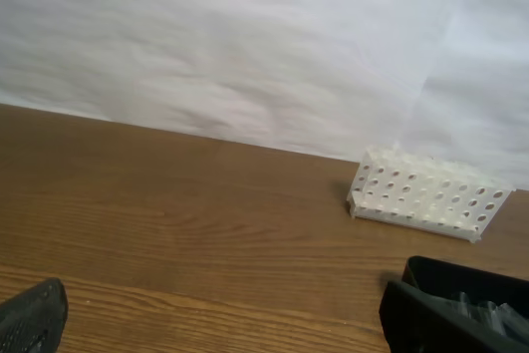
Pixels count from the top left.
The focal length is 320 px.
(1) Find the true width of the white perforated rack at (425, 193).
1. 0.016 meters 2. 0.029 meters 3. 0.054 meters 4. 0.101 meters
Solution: 4
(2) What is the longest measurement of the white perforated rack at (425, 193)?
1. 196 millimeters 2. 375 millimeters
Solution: 1
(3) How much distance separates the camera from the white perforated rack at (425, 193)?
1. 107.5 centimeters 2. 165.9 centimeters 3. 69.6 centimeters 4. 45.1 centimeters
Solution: 4
